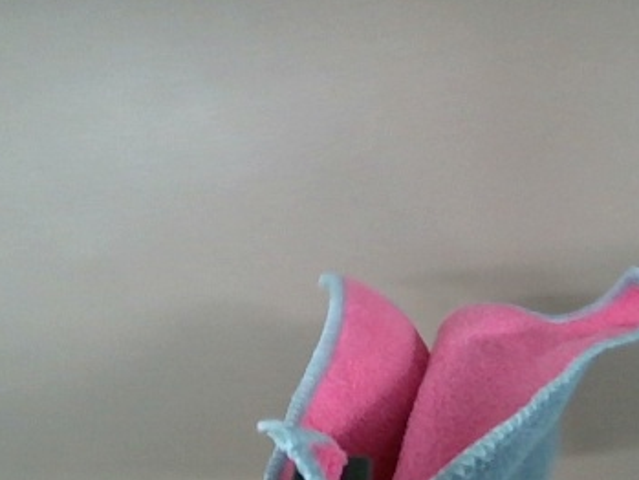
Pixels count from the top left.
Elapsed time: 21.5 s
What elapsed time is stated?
The stated elapsed time is 21.5 seconds.

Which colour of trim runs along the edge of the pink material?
Light blue

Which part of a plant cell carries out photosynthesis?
The chloroplast

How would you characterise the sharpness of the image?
Somewhat soft and slightly blurry

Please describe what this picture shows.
A folded pink and light blue cloth appears at the lower edge of the view, in front of a plain greyish-beige surface.

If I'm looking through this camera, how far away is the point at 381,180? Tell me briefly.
The estimated depth of the point at 381,180 from the camera is 0.453 meters.

